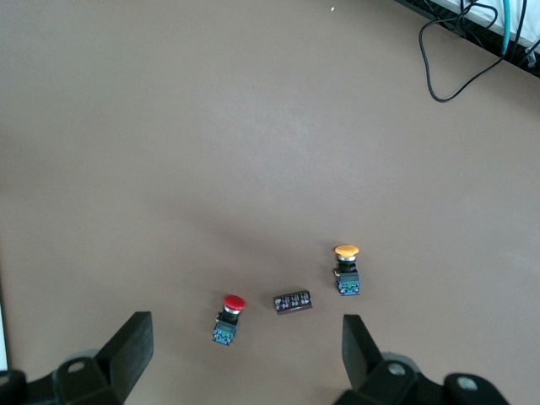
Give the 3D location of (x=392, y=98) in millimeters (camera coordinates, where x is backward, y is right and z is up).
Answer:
(-546, 203, 177)

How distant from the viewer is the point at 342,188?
1.835 feet

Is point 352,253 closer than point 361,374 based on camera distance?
No

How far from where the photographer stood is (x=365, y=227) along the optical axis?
0.56 m

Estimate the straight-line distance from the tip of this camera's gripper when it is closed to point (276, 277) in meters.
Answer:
0.42

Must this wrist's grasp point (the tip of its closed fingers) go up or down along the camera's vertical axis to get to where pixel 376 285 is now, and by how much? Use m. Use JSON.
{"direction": "down", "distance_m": 0.084}

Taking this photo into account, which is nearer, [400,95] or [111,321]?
[400,95]

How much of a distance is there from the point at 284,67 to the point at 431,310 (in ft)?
1.62

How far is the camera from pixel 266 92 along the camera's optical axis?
54.9cm

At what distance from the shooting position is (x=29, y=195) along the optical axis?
22.48 inches

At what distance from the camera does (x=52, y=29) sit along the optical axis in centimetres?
54.7

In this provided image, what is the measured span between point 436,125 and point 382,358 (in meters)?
0.53

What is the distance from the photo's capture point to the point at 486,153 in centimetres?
55.0

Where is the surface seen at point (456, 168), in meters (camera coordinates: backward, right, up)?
(-0.553, 0.315, 0.061)

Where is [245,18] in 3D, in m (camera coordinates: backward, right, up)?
(-0.540, -0.043, 0.309)

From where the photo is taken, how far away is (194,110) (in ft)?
1.82

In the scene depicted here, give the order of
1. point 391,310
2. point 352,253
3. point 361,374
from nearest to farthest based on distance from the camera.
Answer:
point 361,374
point 352,253
point 391,310

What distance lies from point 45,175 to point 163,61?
28.7 cm

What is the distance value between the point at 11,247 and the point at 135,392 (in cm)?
34.6

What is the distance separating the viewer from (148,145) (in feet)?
1.84

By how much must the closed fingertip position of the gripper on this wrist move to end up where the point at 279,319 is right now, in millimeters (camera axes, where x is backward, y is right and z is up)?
(-417, 24, -146)

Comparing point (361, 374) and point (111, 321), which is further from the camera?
point (111, 321)

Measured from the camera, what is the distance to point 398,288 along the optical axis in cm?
57.1

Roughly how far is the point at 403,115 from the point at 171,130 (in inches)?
15.52

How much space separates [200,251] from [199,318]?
0.12 meters

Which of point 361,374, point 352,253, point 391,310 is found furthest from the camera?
point 391,310

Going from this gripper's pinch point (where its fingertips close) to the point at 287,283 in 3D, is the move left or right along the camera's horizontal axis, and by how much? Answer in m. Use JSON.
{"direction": "right", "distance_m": 0.038}
